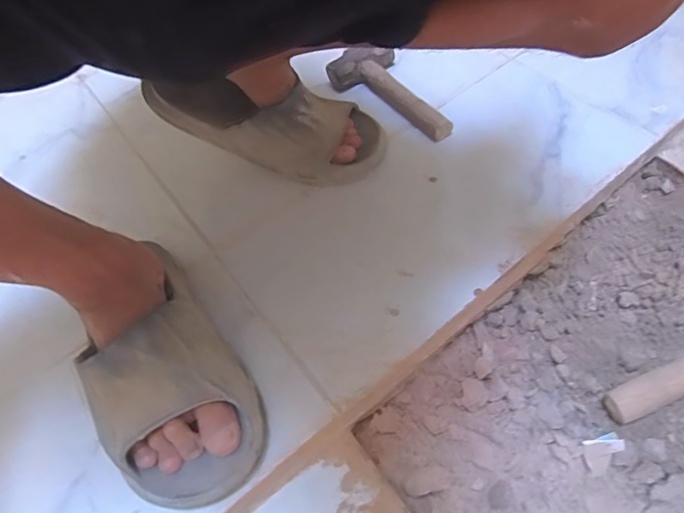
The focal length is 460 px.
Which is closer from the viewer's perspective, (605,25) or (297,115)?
(605,25)

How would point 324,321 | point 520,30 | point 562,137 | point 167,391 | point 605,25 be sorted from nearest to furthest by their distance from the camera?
point 605,25, point 520,30, point 167,391, point 324,321, point 562,137

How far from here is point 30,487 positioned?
46.5 centimetres

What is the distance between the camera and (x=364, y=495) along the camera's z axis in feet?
1.35

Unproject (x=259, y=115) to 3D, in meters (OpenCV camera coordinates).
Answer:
(-0.092, -0.165, 0.569)

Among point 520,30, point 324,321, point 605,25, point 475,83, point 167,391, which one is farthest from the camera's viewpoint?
point 475,83

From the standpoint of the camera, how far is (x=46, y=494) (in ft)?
1.50

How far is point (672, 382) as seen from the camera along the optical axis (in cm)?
38.4

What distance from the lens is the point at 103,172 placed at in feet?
2.52

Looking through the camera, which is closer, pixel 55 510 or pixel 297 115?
pixel 55 510

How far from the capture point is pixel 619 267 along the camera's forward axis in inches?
19.41

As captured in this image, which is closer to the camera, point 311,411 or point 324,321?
point 311,411

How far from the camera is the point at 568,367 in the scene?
443 millimetres

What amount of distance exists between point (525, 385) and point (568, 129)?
33.6cm

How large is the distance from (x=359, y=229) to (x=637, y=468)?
1.265 feet

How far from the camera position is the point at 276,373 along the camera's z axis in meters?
0.47

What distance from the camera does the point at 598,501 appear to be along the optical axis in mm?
373

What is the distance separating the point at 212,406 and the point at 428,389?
0.21 meters

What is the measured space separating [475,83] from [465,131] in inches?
3.70

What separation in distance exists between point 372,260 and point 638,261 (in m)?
0.31

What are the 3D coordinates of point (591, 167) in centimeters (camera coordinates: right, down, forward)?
(30.0, -10.7, 51.1)

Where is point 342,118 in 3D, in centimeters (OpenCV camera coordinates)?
(0.5, -18.0, 61.2)

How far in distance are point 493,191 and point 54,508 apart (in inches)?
21.07
